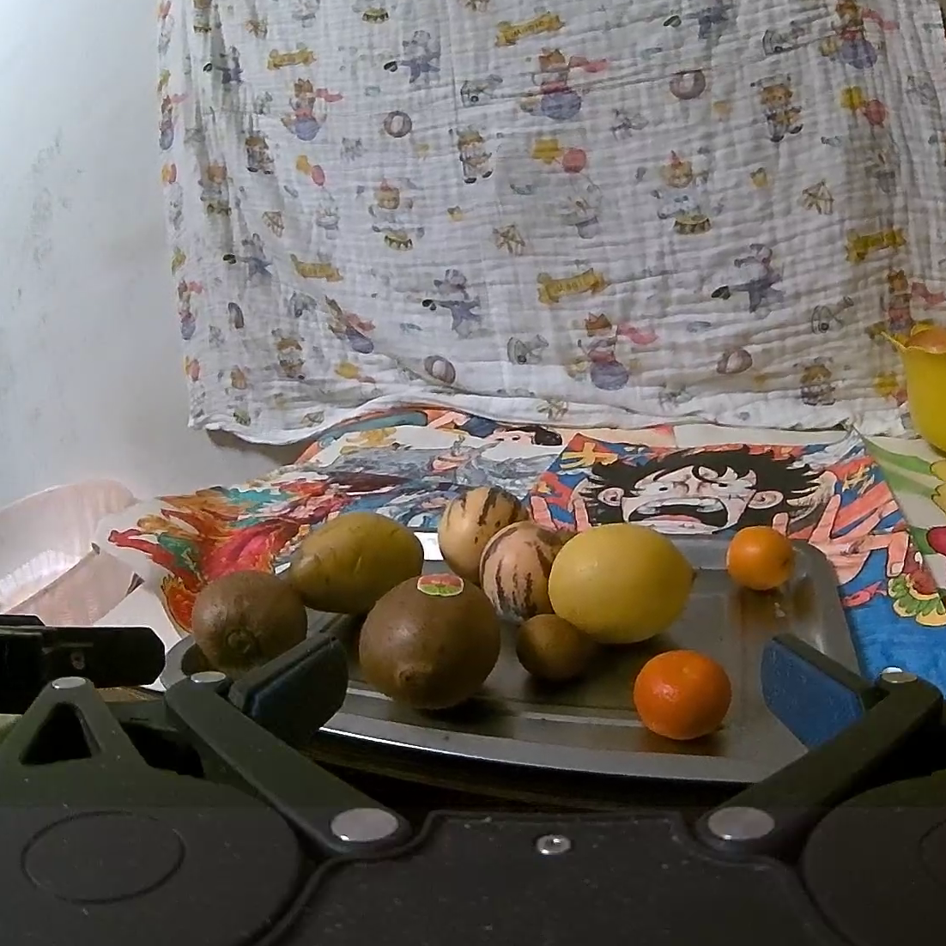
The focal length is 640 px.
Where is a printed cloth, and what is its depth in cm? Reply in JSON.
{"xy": [578, 159], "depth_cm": 58.7}
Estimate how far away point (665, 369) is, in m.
0.637
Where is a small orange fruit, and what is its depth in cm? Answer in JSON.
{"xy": [682, 694], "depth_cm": 20.9}
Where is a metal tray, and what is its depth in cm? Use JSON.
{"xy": [582, 724], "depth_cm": 23.3}
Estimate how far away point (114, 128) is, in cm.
73.7
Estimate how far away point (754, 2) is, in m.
0.485
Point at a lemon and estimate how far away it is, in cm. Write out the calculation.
Pixel: (621, 581)
Edge pixels: (562, 546), (678, 617)
Size in pixels = sqrt((678 - 562)^2 + (617 - 546)^2) = 136 px
Actual size: about 5.9 cm
Depth = focal length * actual size / size in pixels = 640 * 5.9 / 136 = 27.8 cm
